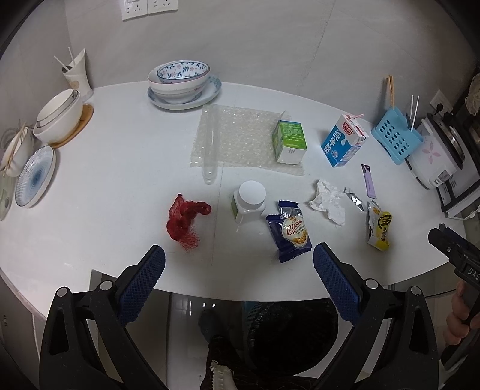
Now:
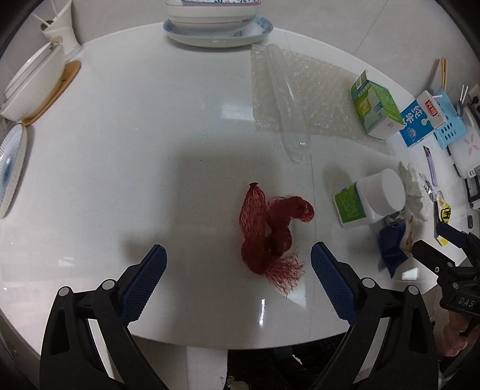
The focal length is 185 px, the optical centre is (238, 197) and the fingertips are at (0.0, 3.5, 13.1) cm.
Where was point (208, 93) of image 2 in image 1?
[169, 144]
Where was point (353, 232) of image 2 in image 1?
[246, 226]
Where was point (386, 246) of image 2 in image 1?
[279, 239]
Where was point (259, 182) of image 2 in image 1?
[182, 194]
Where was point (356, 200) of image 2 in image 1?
[234, 202]
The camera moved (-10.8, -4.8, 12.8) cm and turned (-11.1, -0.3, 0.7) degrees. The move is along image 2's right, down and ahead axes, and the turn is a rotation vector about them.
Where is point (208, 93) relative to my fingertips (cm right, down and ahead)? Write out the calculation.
Match in image 1: (169, 144)
Lens distortion: too large to triangulate
Depth by eye ≈ 19.4 cm
Right of the camera ≈ -3.5 cm
Down from the camera ≈ -12.4 cm
Offset = (right, down, depth) - fingertips = (-3.5, -12.4, 19.4) - (0.0, 3.5, 13.1) = (-3.5, -15.9, 6.3) cm
Between the fingers? no
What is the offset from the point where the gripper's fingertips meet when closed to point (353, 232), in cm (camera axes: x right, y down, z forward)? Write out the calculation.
Match in image 1: (246, 226)
Lens distortion: too large to triangulate
Depth by eye ≈ 16.9 cm
Right of the camera ≈ 12.5 cm
Down from the camera ≈ 3.8 cm
Offset = (right, down, depth) - fingertips = (12.5, 3.8, 16.9) - (0.0, 3.5, 13.1) = (12.5, 0.3, 3.8) cm
Between the fingers? no
